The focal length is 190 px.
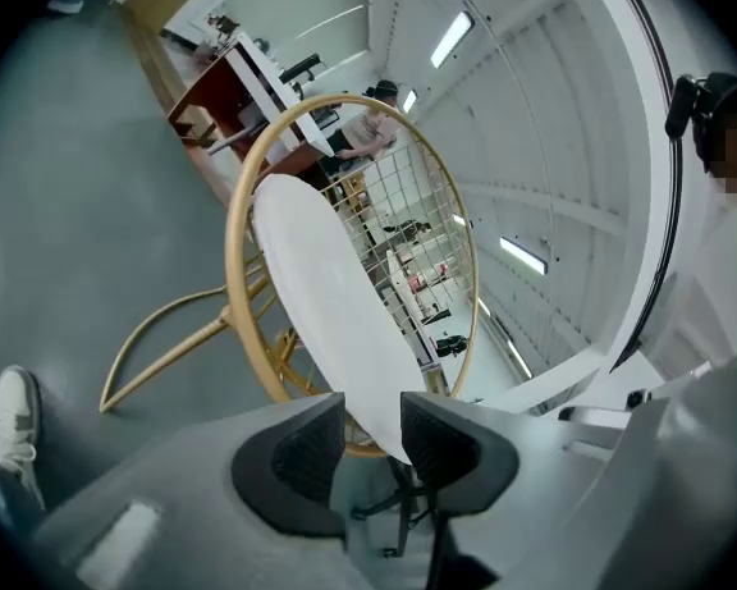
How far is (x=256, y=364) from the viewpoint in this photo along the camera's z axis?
99mm

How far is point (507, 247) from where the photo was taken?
290.5cm

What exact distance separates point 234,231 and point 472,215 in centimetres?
537.6

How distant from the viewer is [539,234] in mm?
2291

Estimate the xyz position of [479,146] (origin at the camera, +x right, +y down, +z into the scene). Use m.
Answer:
(1.911, -2.594, 2.629)

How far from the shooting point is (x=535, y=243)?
2486 millimetres

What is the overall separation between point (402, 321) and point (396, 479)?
2.737 feet

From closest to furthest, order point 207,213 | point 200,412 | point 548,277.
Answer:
point 200,412
point 207,213
point 548,277

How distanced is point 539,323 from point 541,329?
14.4 centimetres

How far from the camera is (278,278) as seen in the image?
4.37 inches

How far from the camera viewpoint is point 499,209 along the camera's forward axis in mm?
3083

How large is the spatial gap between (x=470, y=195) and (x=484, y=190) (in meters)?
0.905

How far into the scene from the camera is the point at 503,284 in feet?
13.994

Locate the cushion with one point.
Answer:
(328,296)

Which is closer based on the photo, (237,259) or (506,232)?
(237,259)

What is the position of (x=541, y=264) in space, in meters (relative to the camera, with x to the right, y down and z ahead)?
(2.363, -0.436, 2.116)

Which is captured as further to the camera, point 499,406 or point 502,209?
point 502,209

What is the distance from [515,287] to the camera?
3.725m
